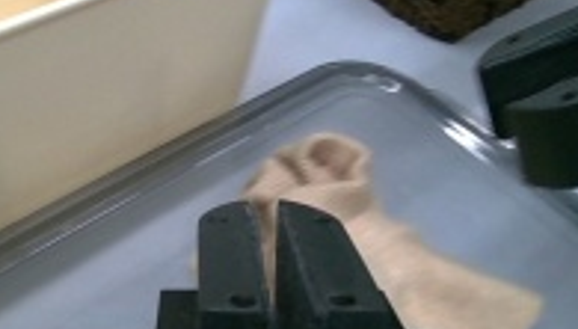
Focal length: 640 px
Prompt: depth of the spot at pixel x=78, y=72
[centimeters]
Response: Its depth is about 16.3 cm.

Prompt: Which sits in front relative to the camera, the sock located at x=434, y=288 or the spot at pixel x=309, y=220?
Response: Going with the spot at pixel x=309, y=220.

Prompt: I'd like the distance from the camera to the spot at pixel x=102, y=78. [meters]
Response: It's roughly 0.172 m from the lens.

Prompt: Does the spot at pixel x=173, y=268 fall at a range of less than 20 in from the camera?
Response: yes

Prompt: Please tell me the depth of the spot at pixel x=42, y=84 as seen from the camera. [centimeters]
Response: The spot at pixel x=42, y=84 sits about 15.6 cm away.

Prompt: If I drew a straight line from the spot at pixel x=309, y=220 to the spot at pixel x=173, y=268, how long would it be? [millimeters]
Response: I'd say 118 mm.

